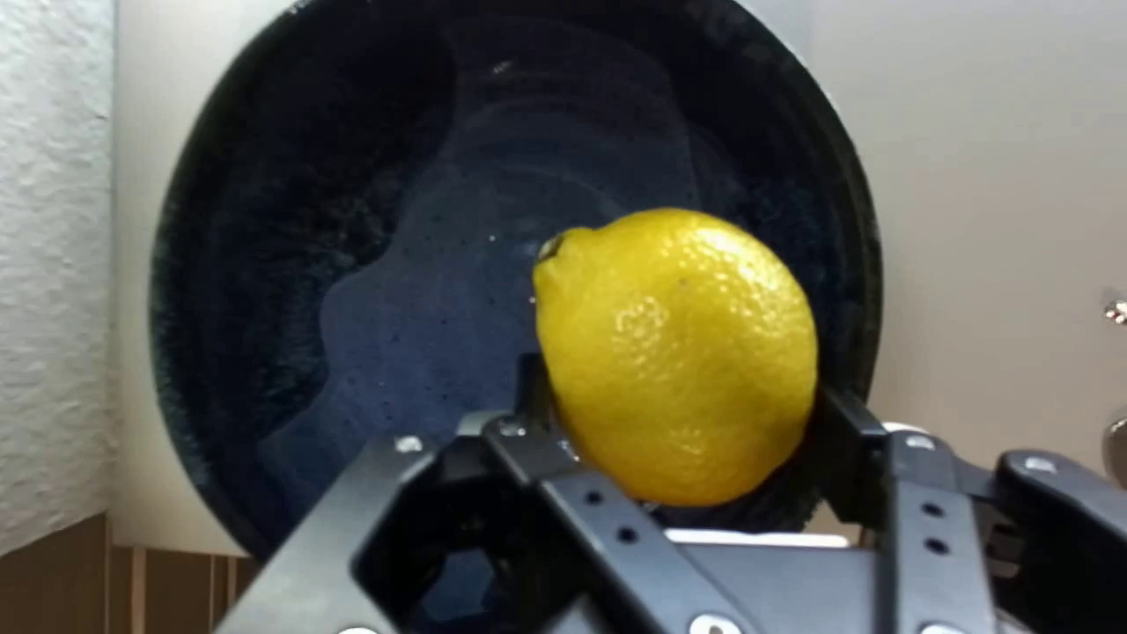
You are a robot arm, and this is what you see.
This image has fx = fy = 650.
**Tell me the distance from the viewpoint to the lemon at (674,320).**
14 centimeters.

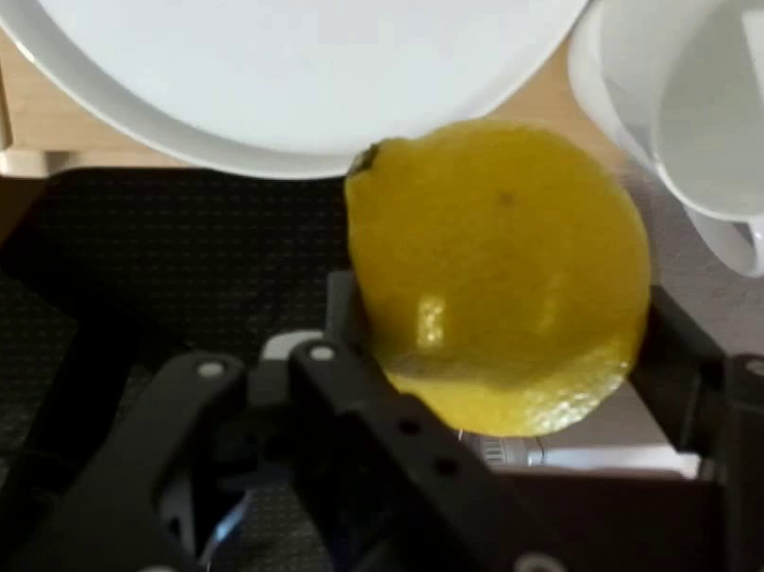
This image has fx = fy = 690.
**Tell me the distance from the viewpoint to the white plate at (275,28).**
28 centimeters.

